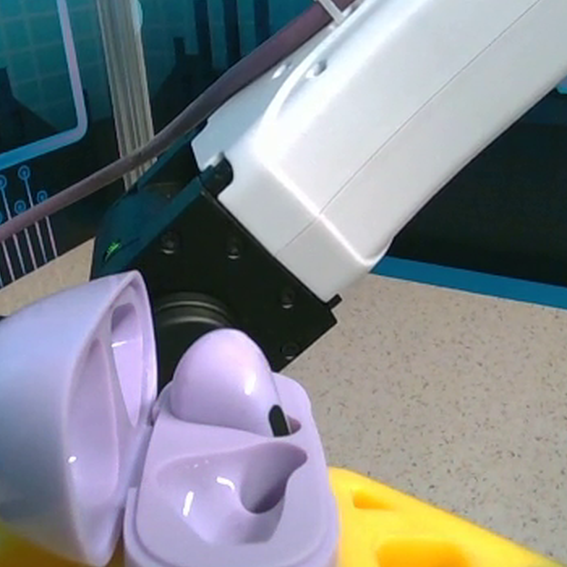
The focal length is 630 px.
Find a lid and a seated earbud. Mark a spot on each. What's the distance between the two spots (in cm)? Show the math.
Lid: pixel (57, 384), depth ≈ 5.6 cm
Seated earbud: pixel (222, 387), depth ≈ 7.4 cm
Difference across the image ≈ 1.5 cm
Depth difference = 7.4 - 5.6 = 1.8 cm
Total distance = √(difference across the image² + depth difference²) = √(1.5² + 1.8²) = 2.3 cm
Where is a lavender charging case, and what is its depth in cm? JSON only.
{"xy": [75, 457], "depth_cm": 5.7}
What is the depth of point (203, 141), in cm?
19.1
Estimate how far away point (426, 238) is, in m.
0.747
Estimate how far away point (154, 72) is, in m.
0.862
